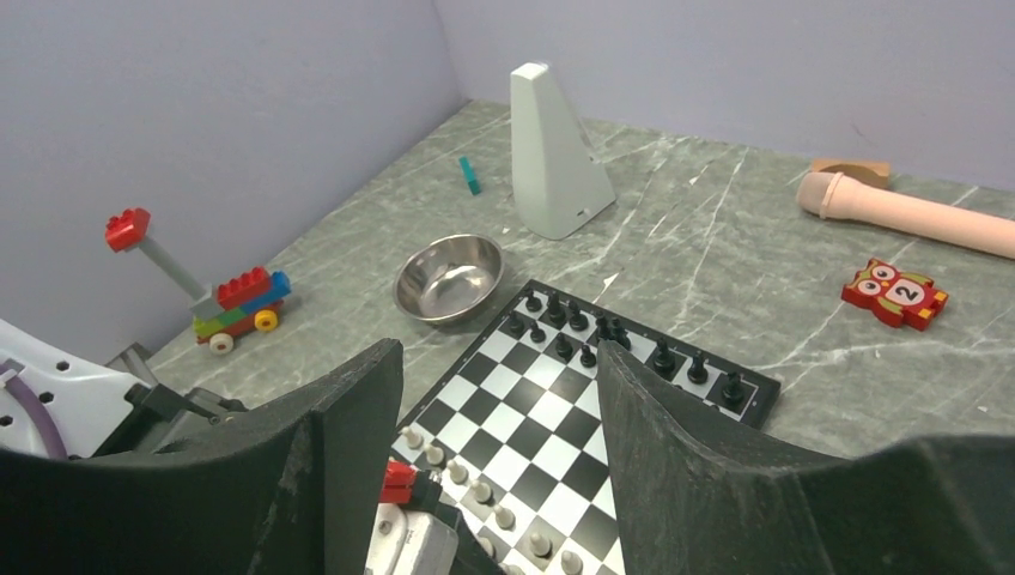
What's the minimum gripper opening that fits around the bowl?
=> about 13.6 cm
Which is at a greater distance from the camera, the board or the bowl?
=> the bowl
I want to know how far the white pawn at column 502, row 514 is from the camera.
=> about 41.7 cm
